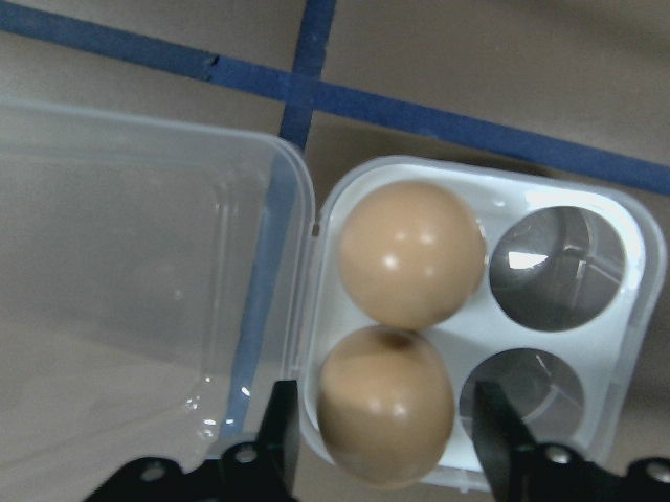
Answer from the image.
the surface at (499, 431) distance to camera: 12 cm
the surface at (432, 346) camera distance: 15 cm
depth at the surface at (267, 207): 17 cm
camera-to-surface at (387, 69) distance: 16 cm
distance from camera to the surface at (599, 250): 16 cm
d(the surface at (52, 220), the surface at (387, 69)): 13 cm
lens-to-surface at (647, 143) distance: 17 cm
sensor-to-surface at (52, 220) distance: 17 cm
